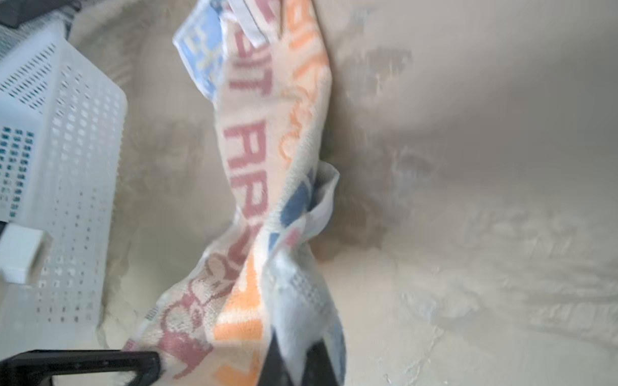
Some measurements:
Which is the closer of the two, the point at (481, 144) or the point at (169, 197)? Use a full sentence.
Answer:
Checking the point at (481, 144) against the point at (169, 197), the one with less depth is the point at (481, 144).
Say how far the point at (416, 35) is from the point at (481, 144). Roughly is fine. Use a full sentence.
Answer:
Measured in 3D, the distance from the point at (416, 35) to the point at (481, 144) is 9 centimetres.
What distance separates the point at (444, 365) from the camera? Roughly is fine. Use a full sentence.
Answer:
The point at (444, 365) is at a depth of 21 centimetres.
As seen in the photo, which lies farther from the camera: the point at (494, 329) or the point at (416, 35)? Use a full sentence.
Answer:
Between the point at (494, 329) and the point at (416, 35), the greater distance from the camera belongs to the point at (416, 35).
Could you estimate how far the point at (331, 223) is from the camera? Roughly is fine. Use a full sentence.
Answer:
Looking through the camera, the point at (331, 223) is about 26 centimetres away.
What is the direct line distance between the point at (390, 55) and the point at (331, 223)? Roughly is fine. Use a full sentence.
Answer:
The distance separating the point at (390, 55) and the point at (331, 223) is roughly 13 centimetres.
